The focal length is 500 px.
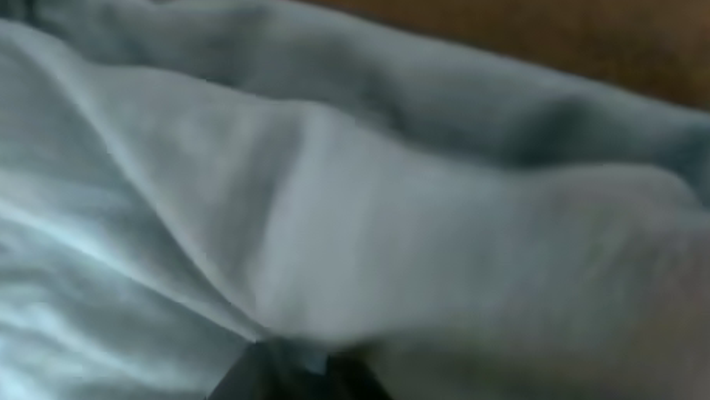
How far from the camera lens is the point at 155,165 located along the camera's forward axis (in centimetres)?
12.6

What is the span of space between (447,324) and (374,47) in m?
0.058

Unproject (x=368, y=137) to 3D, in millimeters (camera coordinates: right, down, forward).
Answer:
(2, -13, 104)

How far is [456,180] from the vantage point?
0.099m

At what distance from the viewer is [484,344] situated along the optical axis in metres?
0.100

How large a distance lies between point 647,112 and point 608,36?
0.051ft

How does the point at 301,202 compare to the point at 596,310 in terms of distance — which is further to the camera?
the point at 301,202

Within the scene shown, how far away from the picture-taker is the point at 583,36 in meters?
0.093

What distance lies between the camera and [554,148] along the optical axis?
0.093m

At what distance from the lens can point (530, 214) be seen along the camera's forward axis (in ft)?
0.311

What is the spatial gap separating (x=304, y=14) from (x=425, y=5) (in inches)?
1.08

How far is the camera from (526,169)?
0.096m

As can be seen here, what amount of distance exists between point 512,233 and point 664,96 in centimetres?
3.3

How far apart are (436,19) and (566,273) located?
0.055 meters

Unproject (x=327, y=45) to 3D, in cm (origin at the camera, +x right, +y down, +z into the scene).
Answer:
(-0.6, -3.4, 11.0)

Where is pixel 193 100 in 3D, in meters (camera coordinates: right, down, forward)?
(-0.040, -0.025, 0.121)

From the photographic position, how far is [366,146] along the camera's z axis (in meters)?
0.105

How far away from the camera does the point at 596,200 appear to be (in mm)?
91

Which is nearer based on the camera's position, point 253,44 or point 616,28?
point 616,28

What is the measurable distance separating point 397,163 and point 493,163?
18 millimetres
